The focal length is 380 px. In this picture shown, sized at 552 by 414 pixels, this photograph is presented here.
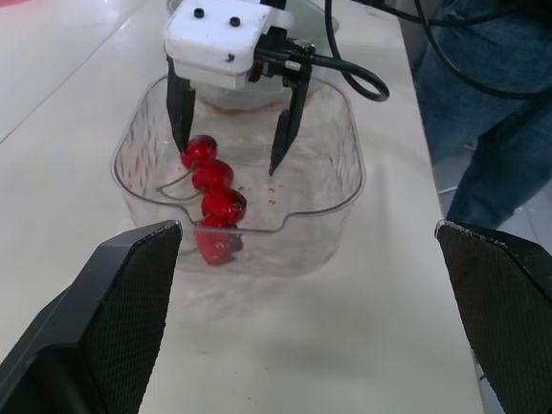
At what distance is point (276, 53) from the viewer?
0.641 ft

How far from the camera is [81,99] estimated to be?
38.7 centimetres

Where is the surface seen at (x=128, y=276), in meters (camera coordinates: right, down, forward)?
(-0.027, 0.013, 0.069)

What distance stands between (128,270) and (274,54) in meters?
0.158

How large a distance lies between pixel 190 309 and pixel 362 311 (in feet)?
0.358

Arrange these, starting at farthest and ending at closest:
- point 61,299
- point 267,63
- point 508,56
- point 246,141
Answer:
point 508,56 > point 246,141 > point 267,63 > point 61,299

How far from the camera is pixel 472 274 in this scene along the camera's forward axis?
85 mm

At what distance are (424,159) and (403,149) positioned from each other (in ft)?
0.071

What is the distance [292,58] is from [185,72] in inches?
2.26

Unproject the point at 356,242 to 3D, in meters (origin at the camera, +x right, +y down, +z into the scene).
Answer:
(0.060, 0.026, 0.280)

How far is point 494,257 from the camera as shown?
7.7 cm

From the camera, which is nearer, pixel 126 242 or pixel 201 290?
pixel 126 242

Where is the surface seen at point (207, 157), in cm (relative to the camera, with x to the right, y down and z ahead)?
(-5.6, -4.1, 31.0)

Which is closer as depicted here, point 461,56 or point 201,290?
point 201,290

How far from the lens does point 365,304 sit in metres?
0.246

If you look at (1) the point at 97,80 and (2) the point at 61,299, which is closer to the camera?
(2) the point at 61,299

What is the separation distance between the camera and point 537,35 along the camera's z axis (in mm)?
547

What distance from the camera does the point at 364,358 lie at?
0.221 m

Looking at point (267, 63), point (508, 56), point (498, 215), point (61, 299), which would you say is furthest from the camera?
point (498, 215)

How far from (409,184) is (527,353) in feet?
0.913

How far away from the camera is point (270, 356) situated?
0.219 meters

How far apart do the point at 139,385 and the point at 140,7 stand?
621mm

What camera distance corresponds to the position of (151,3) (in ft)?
1.883
